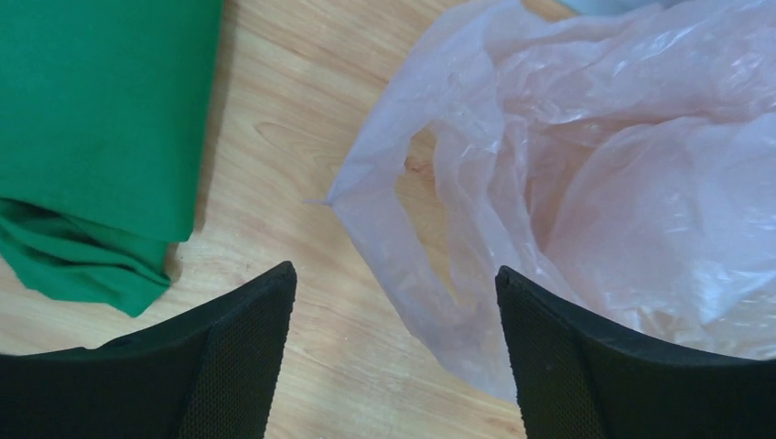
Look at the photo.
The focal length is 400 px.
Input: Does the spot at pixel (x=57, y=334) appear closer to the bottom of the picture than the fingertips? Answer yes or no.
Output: yes
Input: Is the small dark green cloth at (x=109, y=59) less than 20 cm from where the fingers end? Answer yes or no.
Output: yes
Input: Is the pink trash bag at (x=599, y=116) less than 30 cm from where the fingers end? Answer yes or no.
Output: yes
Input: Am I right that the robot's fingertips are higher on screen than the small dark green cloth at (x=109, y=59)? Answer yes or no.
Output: no
